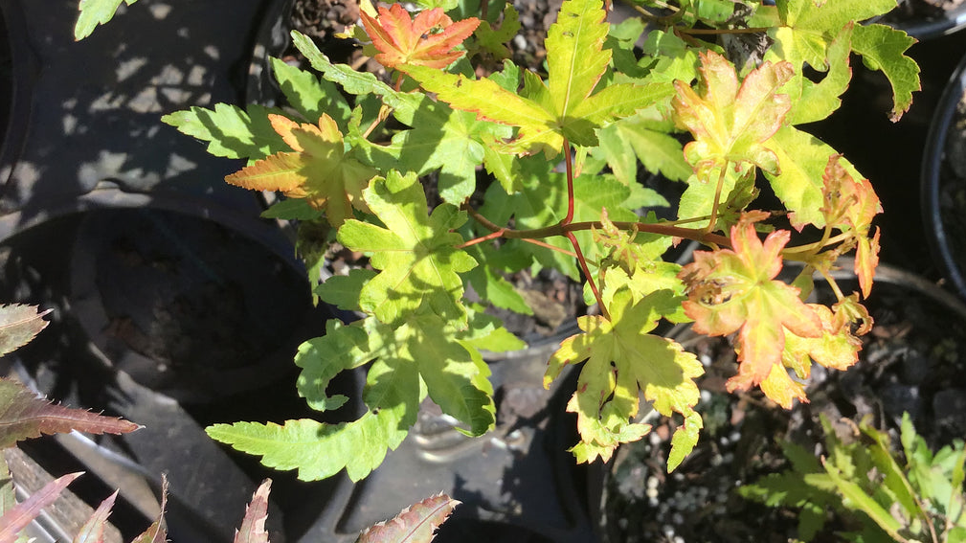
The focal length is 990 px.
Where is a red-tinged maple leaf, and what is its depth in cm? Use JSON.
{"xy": [765, 315], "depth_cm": 24.7}
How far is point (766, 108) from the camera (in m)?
0.262
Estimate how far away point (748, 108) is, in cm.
26.3
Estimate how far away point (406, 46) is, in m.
0.280
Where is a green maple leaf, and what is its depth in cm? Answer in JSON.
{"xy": [563, 85], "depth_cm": 25.9}
